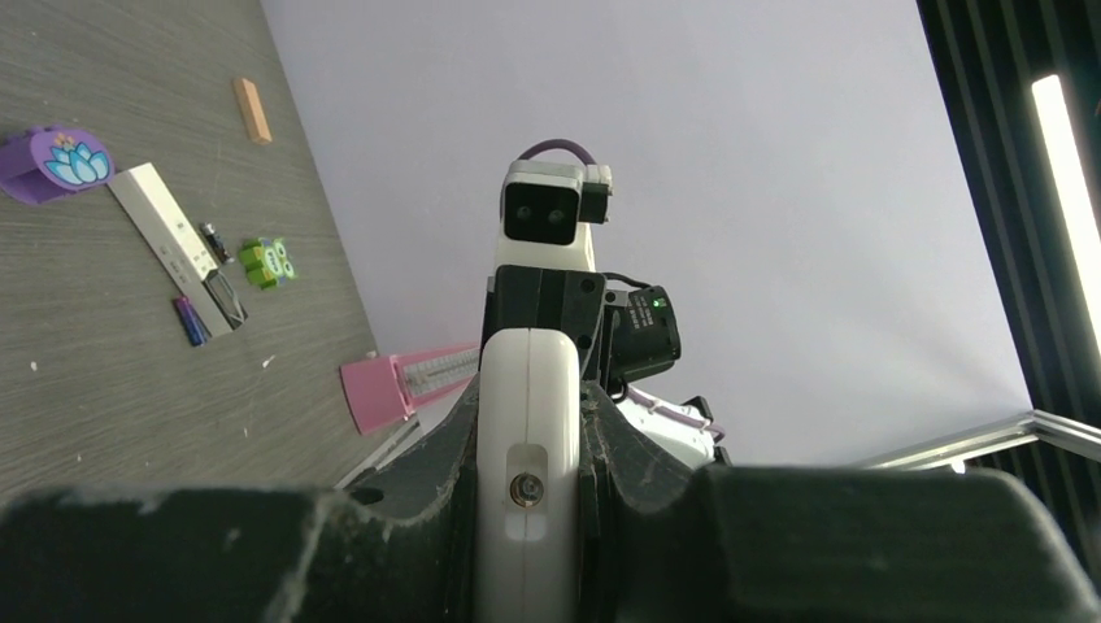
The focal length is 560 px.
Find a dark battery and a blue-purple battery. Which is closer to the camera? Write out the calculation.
Dark battery: pixel (208, 230), depth ≈ 53.4 cm
Blue-purple battery: pixel (196, 334), depth ≈ 47.6 cm
Depths: 47.6 < 53.4
Answer: blue-purple battery
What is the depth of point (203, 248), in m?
0.49
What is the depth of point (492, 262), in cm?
88.1
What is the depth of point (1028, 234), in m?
2.25
